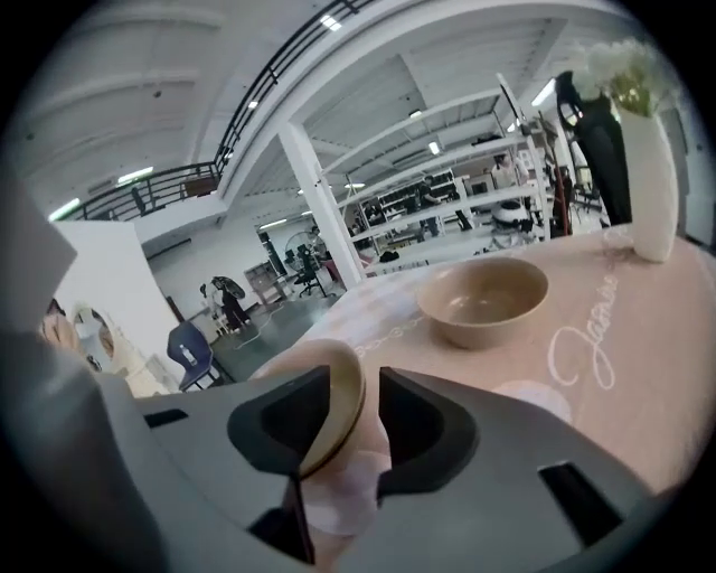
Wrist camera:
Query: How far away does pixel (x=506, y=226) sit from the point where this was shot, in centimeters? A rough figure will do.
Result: 113 cm.
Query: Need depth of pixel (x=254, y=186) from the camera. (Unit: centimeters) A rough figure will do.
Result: 312 cm.
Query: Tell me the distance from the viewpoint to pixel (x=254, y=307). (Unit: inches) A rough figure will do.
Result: 178 in.
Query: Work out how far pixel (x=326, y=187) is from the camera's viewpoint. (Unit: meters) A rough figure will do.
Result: 1.80 m.
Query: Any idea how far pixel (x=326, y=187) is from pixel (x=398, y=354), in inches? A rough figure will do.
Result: 81 in.
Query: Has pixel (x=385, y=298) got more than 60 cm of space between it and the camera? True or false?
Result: False.
